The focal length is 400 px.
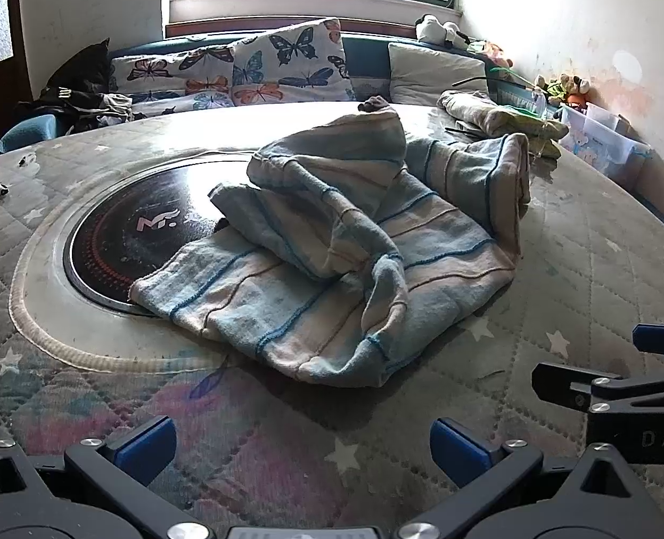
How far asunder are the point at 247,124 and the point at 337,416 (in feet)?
1.43

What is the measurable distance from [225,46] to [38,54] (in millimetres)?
1025

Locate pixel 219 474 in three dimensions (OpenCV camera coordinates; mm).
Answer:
(-46, 83, 141)

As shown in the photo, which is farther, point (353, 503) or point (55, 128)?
point (55, 128)

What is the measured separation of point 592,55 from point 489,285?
7.081ft

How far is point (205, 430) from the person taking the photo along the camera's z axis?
157 mm

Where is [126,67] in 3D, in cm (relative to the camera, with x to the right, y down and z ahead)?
(-92.8, -98.9, 150.6)

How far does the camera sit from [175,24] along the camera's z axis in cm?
181.1

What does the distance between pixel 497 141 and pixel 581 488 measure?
307 mm

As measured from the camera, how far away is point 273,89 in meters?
1.73

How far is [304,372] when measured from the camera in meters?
0.17

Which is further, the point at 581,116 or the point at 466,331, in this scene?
the point at 581,116

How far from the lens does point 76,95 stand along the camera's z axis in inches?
48.74

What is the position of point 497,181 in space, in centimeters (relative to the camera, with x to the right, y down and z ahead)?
(12.3, -6.8, 27.3)

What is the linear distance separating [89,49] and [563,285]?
206.7cm

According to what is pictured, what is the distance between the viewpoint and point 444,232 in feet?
0.91

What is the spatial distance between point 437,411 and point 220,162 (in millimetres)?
323

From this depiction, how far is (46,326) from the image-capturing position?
19.6cm

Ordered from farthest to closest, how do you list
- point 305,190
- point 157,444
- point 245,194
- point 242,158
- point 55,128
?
point 55,128 → point 242,158 → point 245,194 → point 305,190 → point 157,444

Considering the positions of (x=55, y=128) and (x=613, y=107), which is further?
(x=613, y=107)

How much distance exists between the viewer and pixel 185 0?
1.98 metres

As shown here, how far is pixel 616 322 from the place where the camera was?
0.792 ft

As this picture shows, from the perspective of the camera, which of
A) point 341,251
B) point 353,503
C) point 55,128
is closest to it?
point 353,503
